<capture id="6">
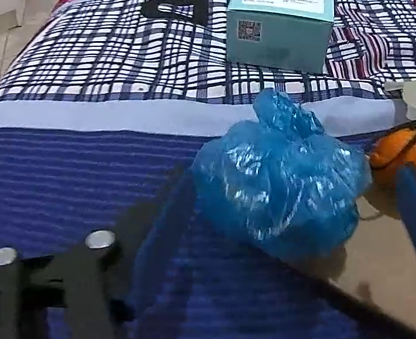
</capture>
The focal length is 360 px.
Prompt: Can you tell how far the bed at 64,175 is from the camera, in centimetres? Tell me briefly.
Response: Maybe 18.8 cm.

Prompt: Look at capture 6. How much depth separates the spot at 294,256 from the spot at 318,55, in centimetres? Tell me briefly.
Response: Something like 10.0 cm.

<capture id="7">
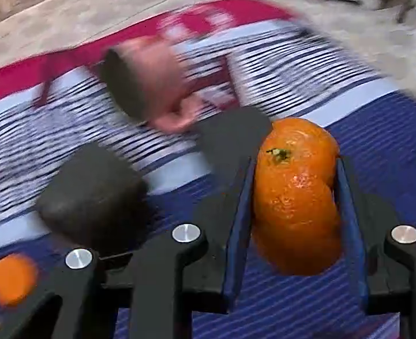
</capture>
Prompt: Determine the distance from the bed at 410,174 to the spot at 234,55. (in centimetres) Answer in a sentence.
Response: I'd say 24.0 cm.

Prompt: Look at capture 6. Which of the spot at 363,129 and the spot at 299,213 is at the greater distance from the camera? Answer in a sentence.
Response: The spot at 363,129 is more distant.

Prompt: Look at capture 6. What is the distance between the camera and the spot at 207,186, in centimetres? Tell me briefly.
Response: 12.6 cm, roughly.

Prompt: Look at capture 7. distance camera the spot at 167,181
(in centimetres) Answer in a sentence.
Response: It's roughly 29.2 cm from the lens.

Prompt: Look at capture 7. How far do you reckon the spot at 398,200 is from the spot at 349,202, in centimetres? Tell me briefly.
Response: Approximately 19.7 cm.

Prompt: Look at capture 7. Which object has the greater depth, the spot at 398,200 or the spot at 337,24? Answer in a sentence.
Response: The spot at 337,24 is the farther one.

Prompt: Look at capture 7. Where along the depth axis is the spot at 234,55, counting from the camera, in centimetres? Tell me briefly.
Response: 40.1 cm or so.

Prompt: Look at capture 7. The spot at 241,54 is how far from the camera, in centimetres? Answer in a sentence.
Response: The spot at 241,54 sits about 40.1 cm away.

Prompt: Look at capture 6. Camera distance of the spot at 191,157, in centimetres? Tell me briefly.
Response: Looks like 19.2 cm.

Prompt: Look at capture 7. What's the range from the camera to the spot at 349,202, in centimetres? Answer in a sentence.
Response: I'd estimate 9.0 cm.

